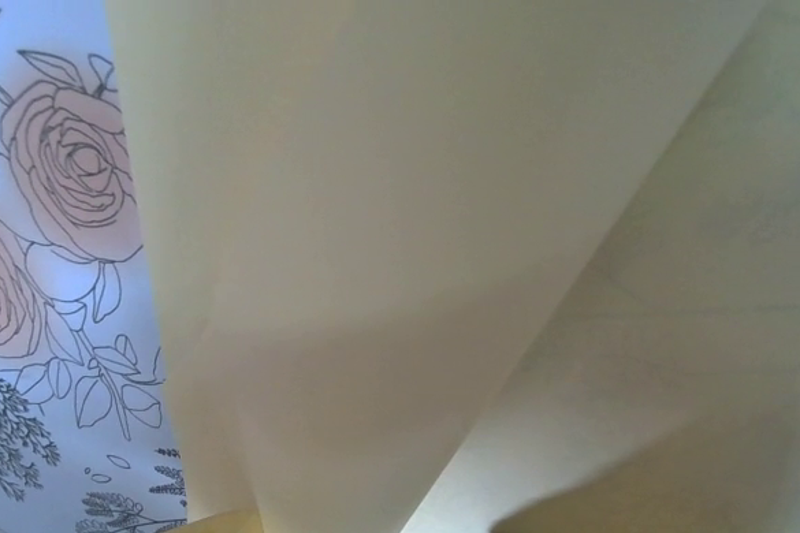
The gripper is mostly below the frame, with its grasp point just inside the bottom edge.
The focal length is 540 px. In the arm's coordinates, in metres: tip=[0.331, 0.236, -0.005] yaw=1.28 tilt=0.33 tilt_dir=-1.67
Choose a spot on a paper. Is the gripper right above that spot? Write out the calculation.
Paper: at (382, 185)
Spot straight below the gripper: (400, 530)
Error right in the picture: about 0.000 m
Error up in the picture: about 0.060 m
Picture right, in the arm's axes = (cos(yaw), sin(yaw)) = (cos(1.28), sin(1.28)) = (0.287, 0.958)
Picture up, in the arm's axes = (-sin(yaw), cos(yaw)) = (-0.958, 0.287)
Move = error right * picture right + error up * picture up = 0.000 * (0.287, 0.958) + 0.060 * (-0.958, 0.287) = (-0.057, 0.017) m
New position = tip + move = (0.331, 0.236) + (-0.057, 0.017) = (0.274, 0.253) m
Distance to move = sqrt((-0.057)^2 + 0.017^2) = 0.059 m
Lined up (within 0.02 m)? 0.059 >= 0.02, so no
